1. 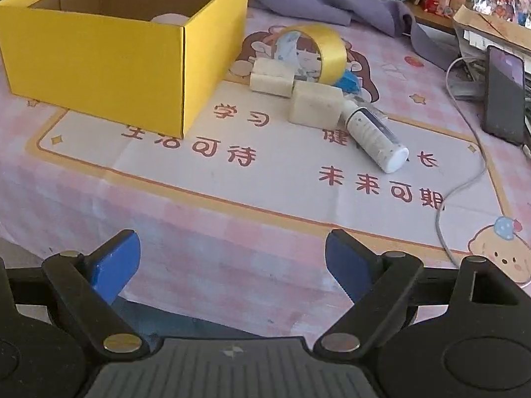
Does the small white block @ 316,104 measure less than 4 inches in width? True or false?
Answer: True.
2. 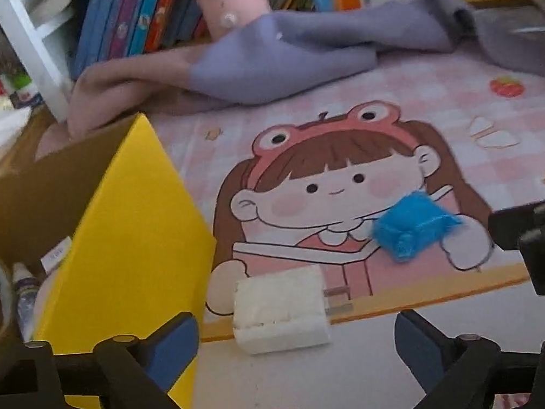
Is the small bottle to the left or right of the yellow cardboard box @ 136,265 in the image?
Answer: Left.
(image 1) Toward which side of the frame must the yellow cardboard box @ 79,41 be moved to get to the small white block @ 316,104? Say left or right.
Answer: Right.
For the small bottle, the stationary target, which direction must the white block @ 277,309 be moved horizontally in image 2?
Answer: Left.
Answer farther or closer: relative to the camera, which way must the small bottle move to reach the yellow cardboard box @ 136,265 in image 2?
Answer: Closer.
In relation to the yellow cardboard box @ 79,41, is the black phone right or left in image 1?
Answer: Right.
